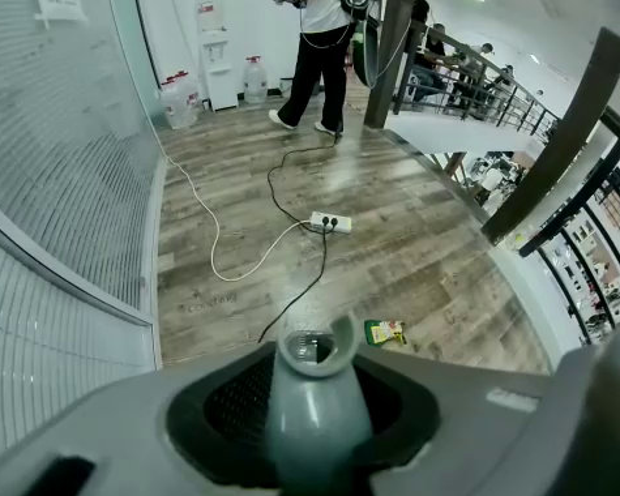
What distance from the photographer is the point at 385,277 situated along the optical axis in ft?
2.889

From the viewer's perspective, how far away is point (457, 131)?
7.238 ft

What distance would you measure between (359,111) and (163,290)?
8.323 feet

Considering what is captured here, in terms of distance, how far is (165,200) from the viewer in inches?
41.77

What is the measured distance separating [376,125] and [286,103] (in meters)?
0.894

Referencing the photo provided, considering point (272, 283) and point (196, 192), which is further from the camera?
point (196, 192)

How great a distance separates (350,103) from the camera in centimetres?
217.5

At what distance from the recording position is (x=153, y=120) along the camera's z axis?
1.797 metres

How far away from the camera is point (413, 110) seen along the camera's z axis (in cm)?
201.0

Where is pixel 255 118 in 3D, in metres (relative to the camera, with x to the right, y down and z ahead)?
(-0.543, -1.350, 1.772)

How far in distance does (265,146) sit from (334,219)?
36.48 inches

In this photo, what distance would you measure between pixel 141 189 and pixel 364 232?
4.199ft

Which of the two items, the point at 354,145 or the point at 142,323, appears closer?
the point at 142,323

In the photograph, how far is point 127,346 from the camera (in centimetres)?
47.3

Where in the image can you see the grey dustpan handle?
(313, 389)

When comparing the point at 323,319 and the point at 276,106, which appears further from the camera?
the point at 276,106

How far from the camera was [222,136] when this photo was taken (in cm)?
152.9

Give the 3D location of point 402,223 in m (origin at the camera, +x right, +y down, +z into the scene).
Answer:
(0.525, -0.136, 1.073)
